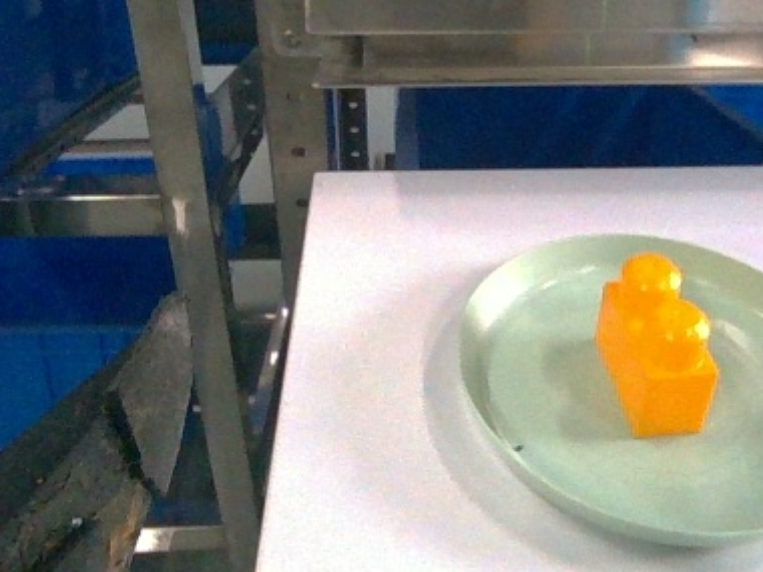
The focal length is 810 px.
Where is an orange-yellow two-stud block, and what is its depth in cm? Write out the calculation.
Pixel: (657, 344)
Edge pixels: (644, 254), (667, 435)
Apparent span = √((667 − 644)² + (435 − 254)²) = 182 px
Actual span ≈ 7.8 cm
Distance = focal length × actual span ÷ apparent span = 810 × 7.8 ÷ 182 = 34.7 cm
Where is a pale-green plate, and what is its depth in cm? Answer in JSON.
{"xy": [509, 386], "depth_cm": 35.6}
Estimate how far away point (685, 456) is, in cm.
32.7
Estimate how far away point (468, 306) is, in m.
0.376
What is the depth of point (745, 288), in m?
0.408
